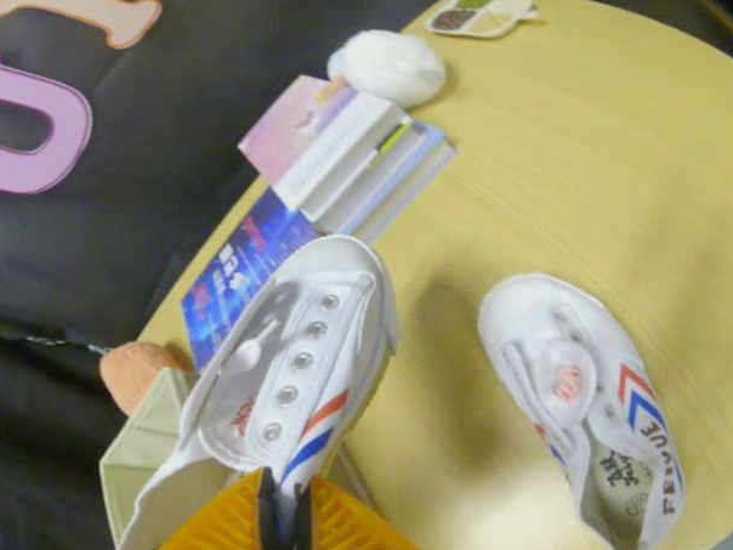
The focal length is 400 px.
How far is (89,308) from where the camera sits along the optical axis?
73.4 cm

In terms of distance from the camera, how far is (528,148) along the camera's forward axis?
369 millimetres

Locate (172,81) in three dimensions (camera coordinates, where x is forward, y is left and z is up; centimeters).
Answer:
(55.5, 30.5, 39.9)

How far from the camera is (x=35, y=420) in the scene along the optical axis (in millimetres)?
527

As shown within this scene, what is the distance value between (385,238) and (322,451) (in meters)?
0.324

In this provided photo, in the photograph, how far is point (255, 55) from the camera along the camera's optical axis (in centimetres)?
58.7

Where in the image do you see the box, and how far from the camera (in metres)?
(146, 444), 0.313 metres

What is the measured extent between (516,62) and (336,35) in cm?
36.1

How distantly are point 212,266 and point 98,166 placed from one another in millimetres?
336

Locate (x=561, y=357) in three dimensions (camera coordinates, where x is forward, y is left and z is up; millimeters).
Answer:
(234, -130, -56)

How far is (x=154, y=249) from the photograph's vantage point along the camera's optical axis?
29.35 inches

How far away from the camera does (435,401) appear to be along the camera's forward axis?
318 mm

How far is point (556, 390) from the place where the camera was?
8.84 inches

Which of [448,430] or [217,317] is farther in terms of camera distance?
[217,317]

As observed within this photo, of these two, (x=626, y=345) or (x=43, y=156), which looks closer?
(x=626, y=345)

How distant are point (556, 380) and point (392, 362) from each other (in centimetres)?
16.6

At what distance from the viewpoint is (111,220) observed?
2.171 feet

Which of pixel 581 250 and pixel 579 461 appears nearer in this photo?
pixel 579 461
